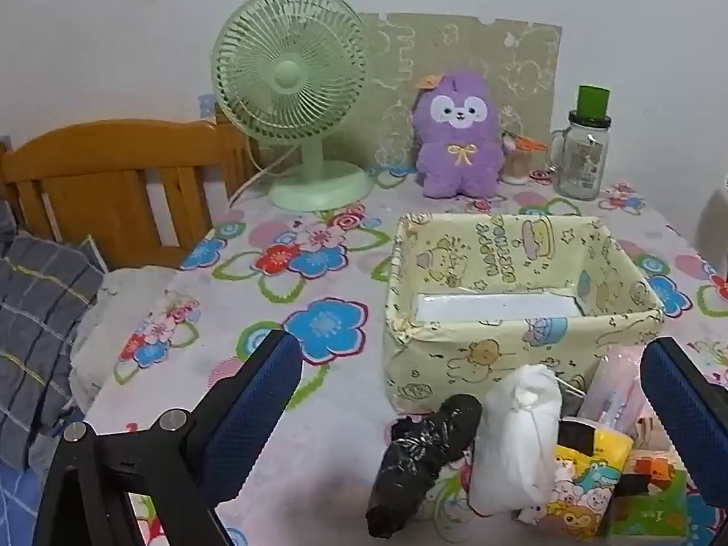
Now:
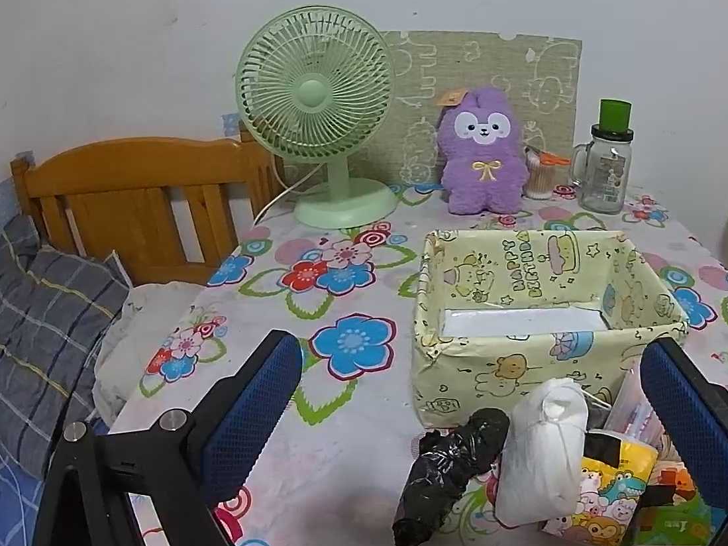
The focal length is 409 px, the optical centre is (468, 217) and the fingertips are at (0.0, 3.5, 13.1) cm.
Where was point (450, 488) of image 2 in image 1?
[423, 476]
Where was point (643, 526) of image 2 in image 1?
[619, 515]
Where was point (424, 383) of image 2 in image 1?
[396, 369]
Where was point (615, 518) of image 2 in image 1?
[590, 507]
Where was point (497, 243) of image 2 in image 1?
[471, 227]
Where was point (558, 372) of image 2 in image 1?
[531, 358]
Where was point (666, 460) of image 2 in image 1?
[641, 449]
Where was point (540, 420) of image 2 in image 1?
[513, 407]
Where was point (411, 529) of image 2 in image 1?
[385, 518]
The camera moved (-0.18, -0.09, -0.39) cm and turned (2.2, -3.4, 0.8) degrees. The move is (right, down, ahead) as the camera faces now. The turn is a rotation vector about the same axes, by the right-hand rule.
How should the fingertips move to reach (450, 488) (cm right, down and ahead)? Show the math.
Same point in image 1: (423, 476)
Lens distortion: too large to triangulate
Depth ≈ 21.3 cm
Right of the camera ≈ -1.2 cm
Down from the camera ≈ 16.8 cm
From the fingertips = (right, down, depth) - fingertips = (-1.2, 16.8, 21.3) - (0.0, 3.5, 13.1) = (-1.2, 13.3, 8.2) cm
Between the fingers? no
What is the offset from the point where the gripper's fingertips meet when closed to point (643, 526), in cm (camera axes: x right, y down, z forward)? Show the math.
Same point in image 1: (619, 515)
Lens distortion: too large to triangulate
Depth ≈ 18.5 cm
Right of the camera ≈ 11.0 cm
Down from the camera ≈ 19.5 cm
From the fingertips = (right, down, depth) - fingertips = (11.0, 19.5, 18.5) - (0.0, 3.5, 13.1) = (11.0, 16.0, 5.4) cm
Between the fingers? no
